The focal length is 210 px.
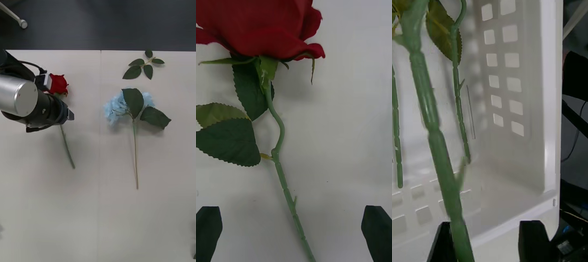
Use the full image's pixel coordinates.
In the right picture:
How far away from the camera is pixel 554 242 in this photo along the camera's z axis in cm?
176.7

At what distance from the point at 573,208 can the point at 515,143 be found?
495 millimetres

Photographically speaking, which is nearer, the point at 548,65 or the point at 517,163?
the point at 548,65

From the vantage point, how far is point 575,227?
22.70 inches

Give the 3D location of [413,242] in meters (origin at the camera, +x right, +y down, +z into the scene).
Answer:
(-0.070, 0.103, 0.196)

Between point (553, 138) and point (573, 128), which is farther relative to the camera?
point (573, 128)

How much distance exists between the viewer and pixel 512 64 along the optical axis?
0.212 m

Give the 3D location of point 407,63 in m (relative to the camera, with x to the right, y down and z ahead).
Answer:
(-0.089, -0.073, 0.223)

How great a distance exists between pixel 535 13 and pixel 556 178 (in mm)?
164

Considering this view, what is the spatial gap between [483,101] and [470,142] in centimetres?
5.9

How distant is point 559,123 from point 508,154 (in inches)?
3.36

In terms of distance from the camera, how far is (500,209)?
223 mm

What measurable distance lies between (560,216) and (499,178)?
439 mm

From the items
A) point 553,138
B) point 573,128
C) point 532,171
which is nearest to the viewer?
point 553,138

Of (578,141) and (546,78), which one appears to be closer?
(546,78)

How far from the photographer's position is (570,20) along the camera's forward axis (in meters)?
1.056

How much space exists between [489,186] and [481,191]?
0.012 m

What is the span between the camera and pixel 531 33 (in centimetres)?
17.7

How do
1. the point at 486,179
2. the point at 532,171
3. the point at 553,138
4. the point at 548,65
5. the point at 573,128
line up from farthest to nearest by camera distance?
1. the point at 573,128
2. the point at 486,179
3. the point at 532,171
4. the point at 553,138
5. the point at 548,65

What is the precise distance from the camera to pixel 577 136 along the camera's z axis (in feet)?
5.046

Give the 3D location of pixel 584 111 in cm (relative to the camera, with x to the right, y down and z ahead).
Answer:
(67.3, -13.9, 150.9)

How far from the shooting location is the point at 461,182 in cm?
26.7

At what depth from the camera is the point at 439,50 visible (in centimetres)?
23.4
